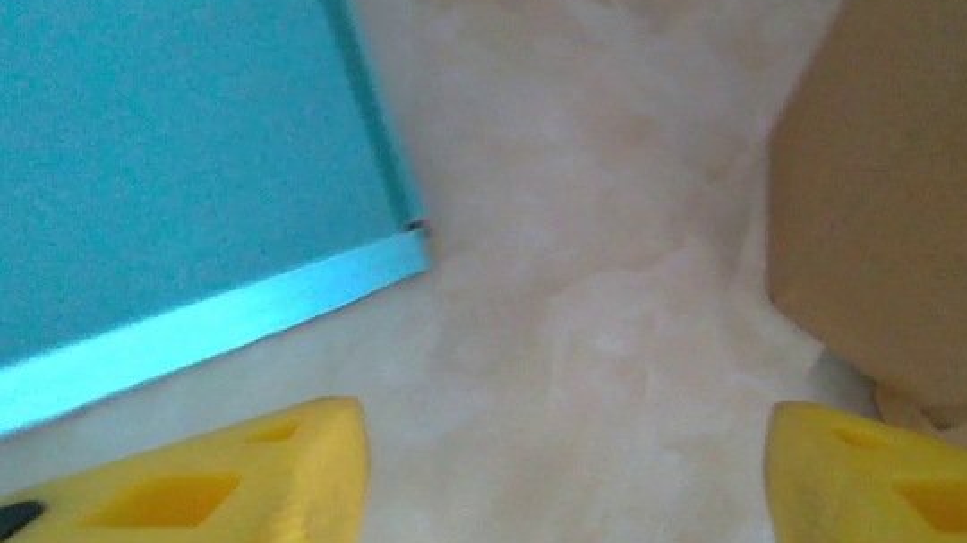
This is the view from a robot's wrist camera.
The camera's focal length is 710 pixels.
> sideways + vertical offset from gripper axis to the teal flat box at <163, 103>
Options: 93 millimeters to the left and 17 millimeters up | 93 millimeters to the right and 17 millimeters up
93 millimeters to the left and 17 millimeters up
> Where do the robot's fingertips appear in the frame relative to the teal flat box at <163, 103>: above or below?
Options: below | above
below
